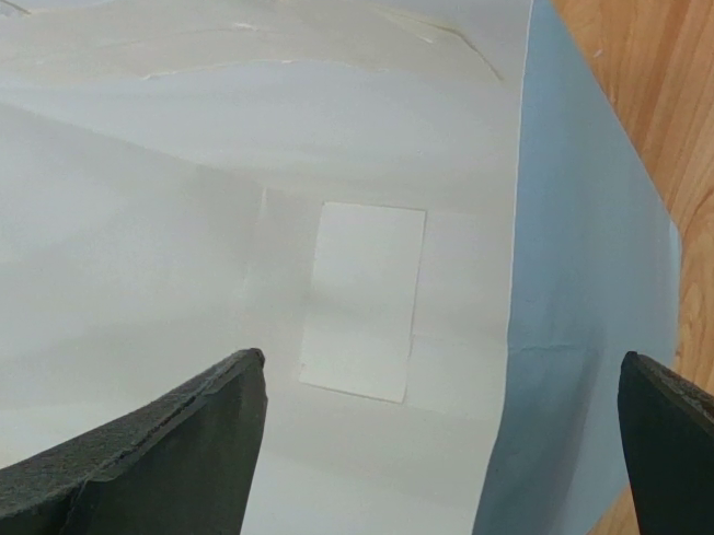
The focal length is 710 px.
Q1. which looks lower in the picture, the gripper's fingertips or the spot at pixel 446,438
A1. In the picture, the spot at pixel 446,438 appears lower than the gripper's fingertips.

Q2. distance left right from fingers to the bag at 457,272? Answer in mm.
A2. The arm's lateral step to align the jaws with the bag at 457,272 is 6 mm right.

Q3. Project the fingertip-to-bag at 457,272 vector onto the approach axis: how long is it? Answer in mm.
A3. Along the gripper's pointing direction, the bag at 457,272 lies ahead of the fingertips by 172 mm.

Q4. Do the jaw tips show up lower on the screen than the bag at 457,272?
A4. Yes.

